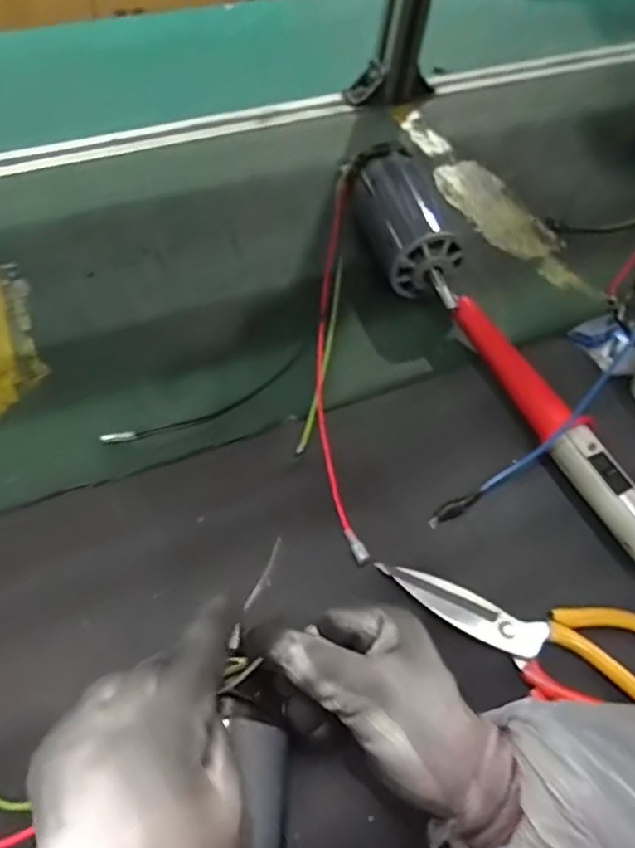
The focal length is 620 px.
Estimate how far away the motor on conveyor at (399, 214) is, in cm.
57.5
